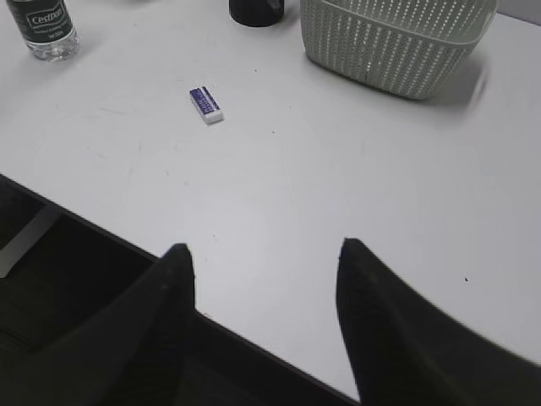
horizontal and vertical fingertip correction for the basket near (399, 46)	0.145 m right, 0.026 m up.
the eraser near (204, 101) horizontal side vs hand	Left.
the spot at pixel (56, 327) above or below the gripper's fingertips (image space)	Below.
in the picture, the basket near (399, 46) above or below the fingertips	Above.
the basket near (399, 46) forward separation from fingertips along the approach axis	0.356 m.
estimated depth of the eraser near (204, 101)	0.462 m.
